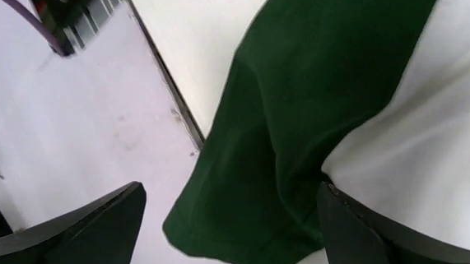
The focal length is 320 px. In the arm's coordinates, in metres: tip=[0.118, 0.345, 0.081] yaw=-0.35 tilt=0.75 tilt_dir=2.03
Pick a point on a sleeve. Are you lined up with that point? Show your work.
Sleeve: at (327, 74)
Going straight down, the gripper lands at: (275, 158)
Gap right in the picture ~ 0.023 m
Gap up in the picture ~ 0.049 m
Picture right, in the arm's axes = (cos(yaw), sin(yaw)) = (cos(-0.35), sin(-0.35)) = (0.939, -0.343)
Picture up, in the arm's axes = (-sin(yaw), cos(yaw)) = (0.343, 0.939)
Move = gap right * picture right + gap up * picture up = 0.023 * (0.939, -0.343) + 0.049 * (0.343, 0.939) = (0.038, 0.038) m
Target = tip + move = (0.118, 0.345) + (0.038, 0.038) = (0.156, 0.383) m
Length of the move = sqrt(0.038**2 + 0.038**2) = 0.054 m
Lined up (within 0.02 m)? 0.054 >= 0.02, so no
